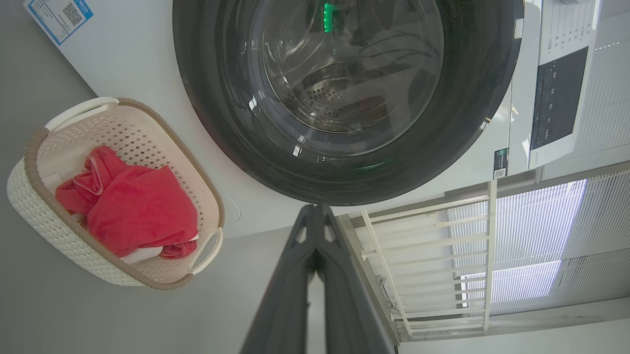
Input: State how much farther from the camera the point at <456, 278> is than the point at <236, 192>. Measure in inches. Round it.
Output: 53
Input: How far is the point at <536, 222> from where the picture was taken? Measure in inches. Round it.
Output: 59
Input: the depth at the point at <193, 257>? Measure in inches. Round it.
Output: 17
